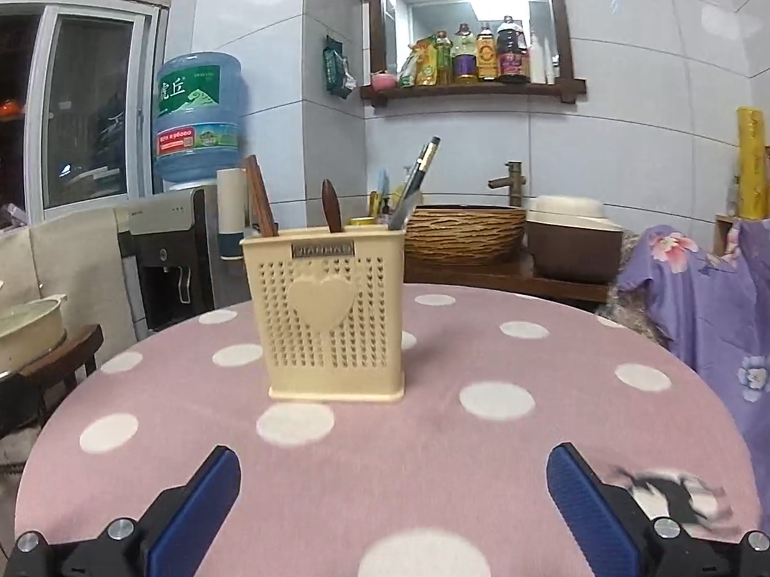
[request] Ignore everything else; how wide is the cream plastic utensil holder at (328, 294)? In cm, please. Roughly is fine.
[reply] 13 centimeters
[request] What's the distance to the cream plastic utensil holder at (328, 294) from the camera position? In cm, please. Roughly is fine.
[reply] That's 32 centimeters.
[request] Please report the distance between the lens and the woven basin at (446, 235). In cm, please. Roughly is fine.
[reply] Its depth is about 89 centimeters.
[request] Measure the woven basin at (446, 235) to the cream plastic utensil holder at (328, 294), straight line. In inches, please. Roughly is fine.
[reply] ~25 inches
